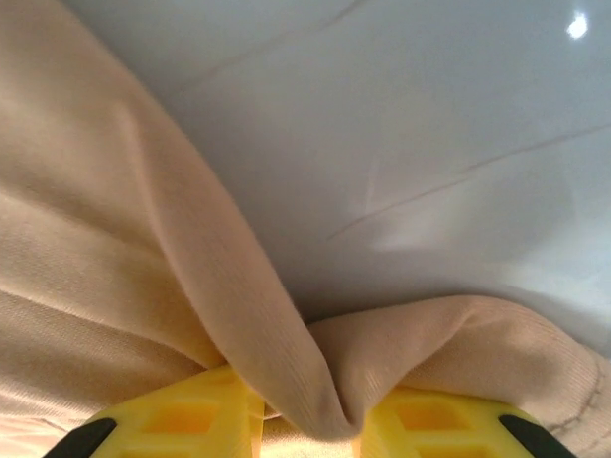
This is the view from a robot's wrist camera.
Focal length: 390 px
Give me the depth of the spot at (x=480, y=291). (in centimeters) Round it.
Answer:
8 cm
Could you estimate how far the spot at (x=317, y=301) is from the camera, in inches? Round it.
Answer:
3 in
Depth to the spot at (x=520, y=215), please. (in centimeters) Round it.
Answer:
7 cm
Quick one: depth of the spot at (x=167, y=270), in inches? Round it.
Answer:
3 in
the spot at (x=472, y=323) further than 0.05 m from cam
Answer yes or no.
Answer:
yes
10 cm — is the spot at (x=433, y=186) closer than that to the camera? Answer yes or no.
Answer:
yes
